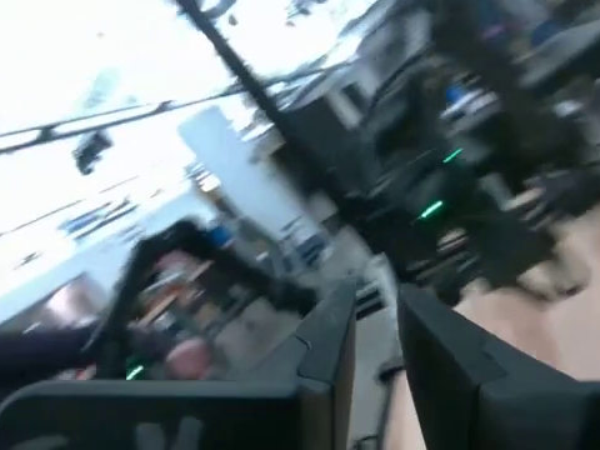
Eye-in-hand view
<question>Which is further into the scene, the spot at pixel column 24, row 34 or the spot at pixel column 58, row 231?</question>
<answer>spot at pixel column 58, row 231</answer>
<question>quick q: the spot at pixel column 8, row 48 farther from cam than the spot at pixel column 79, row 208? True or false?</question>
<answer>false</answer>
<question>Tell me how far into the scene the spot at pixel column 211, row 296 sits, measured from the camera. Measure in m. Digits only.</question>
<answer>3.98</answer>
